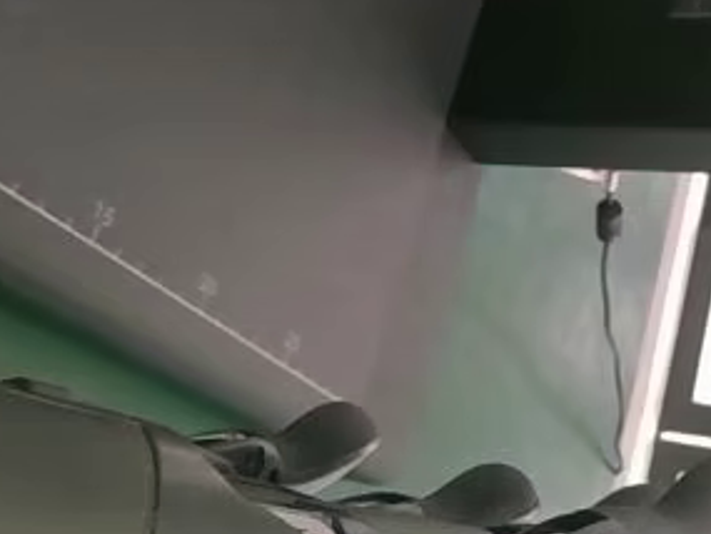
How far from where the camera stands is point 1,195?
27.9cm

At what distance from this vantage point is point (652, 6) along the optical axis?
0.425 m

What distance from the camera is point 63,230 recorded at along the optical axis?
11.67 inches

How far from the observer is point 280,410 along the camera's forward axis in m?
0.382

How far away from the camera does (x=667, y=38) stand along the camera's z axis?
1.363 feet

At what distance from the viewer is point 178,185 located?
329 millimetres

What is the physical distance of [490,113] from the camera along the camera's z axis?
1.457 ft
